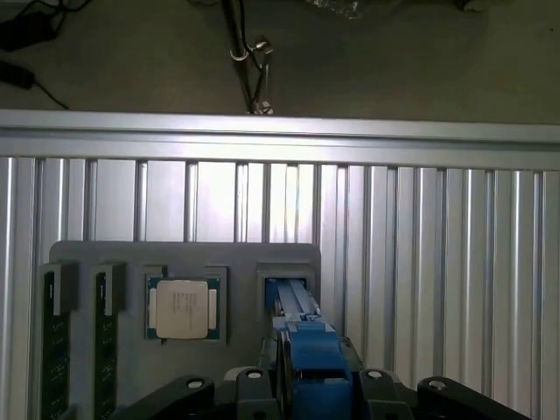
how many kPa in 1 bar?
1 bar is 100 kPa.
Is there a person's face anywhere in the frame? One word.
No
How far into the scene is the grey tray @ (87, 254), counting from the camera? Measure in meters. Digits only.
0.257
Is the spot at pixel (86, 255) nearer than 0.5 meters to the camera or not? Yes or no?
Yes
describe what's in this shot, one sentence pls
A wrist or gripper camera looks down at a grey fixture holding a CPU-like chip and stick-shaped boards on a ribbed metal surface, with a black and blue gripper at the bottom edge.
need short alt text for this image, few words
Gripper over grey computer-parts fixture
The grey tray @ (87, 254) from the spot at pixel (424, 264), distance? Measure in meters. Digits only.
0.260
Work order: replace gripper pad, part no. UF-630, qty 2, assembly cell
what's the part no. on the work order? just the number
UF-630
